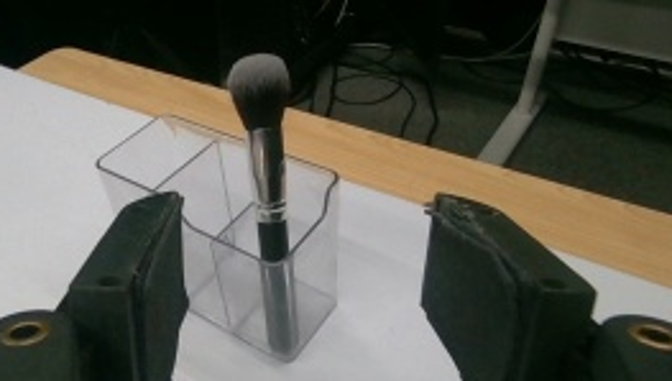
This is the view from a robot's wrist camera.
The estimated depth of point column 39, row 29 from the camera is 51.3 inches.
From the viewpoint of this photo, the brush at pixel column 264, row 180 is 11.6 inches away.
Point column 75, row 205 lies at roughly 16.8 inches from the camera.
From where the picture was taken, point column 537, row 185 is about 18.9 inches away.
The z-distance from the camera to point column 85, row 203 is 16.9 inches.
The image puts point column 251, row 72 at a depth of 11.0 inches.
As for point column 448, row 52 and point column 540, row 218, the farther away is point column 448, row 52.
